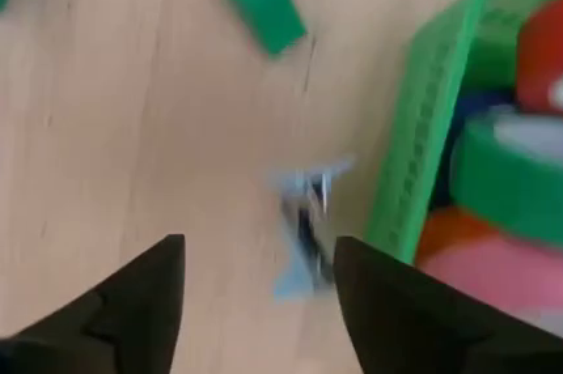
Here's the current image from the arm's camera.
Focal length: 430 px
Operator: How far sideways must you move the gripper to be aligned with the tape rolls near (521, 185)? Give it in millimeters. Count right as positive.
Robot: 80
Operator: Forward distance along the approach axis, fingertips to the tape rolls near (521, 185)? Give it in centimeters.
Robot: 2.5
